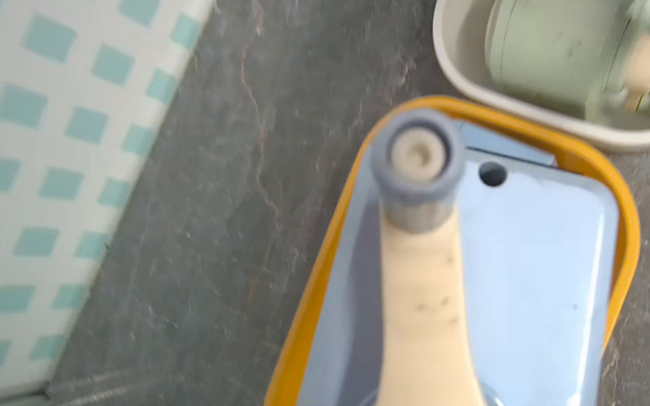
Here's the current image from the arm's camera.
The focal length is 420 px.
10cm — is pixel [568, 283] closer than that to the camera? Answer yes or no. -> Yes
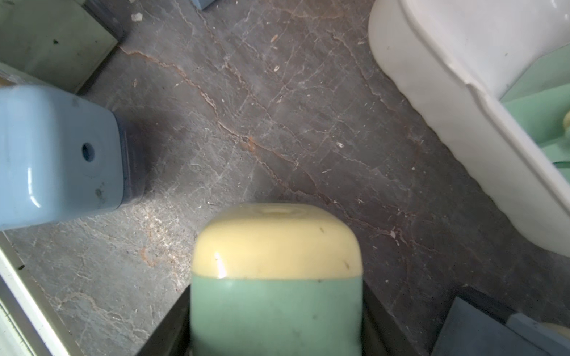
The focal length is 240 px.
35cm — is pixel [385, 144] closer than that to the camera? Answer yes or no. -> Yes
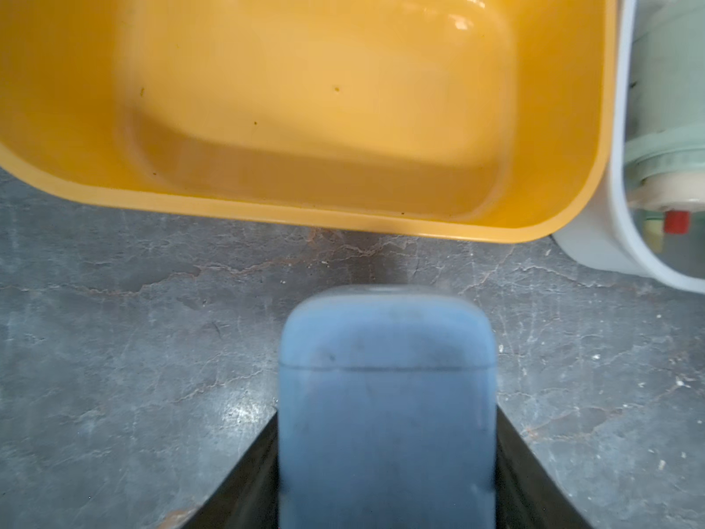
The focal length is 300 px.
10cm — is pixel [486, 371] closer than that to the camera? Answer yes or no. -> Yes
